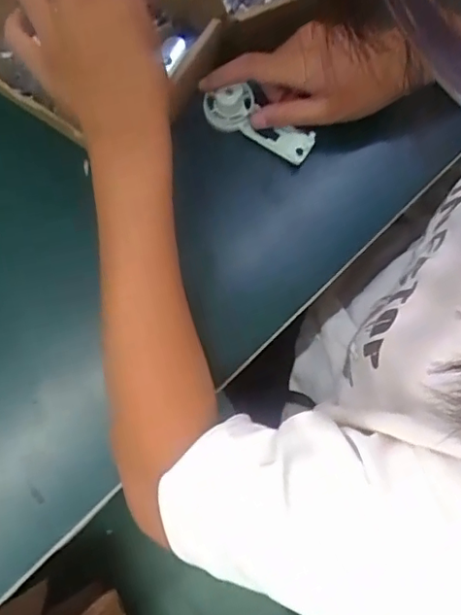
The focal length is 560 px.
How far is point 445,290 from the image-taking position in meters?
0.30

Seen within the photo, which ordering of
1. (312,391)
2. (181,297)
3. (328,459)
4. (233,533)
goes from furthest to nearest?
(312,391), (181,297), (233,533), (328,459)

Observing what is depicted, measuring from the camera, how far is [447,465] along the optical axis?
0.21 m

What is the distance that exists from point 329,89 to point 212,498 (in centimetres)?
29.5

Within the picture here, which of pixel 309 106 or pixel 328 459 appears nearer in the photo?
pixel 328 459

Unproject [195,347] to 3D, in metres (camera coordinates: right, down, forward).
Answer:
(-0.025, 0.028, 0.405)

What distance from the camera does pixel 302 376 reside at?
51.5cm

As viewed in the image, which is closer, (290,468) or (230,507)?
(290,468)

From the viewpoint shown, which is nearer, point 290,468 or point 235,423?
point 290,468

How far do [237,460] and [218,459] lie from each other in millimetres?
12

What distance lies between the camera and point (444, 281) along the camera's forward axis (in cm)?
31.1

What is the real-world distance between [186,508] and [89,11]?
0.28 m

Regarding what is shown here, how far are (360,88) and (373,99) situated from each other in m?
0.02

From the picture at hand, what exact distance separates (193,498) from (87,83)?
0.25 m

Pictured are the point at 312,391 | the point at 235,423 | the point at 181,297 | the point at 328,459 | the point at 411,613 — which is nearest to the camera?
the point at 411,613

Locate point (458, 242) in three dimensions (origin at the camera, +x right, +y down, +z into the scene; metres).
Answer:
(0.131, -0.038, 0.325)

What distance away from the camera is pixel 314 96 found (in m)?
0.41

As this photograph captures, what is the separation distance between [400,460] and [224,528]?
0.11 metres

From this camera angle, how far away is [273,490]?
0.27 metres

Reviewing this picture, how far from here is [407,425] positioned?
0.855 feet

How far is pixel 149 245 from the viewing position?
0.37 meters

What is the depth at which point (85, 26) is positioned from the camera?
1.041ft

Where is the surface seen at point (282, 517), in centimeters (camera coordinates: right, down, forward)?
(2.4, 9.7, 26.3)
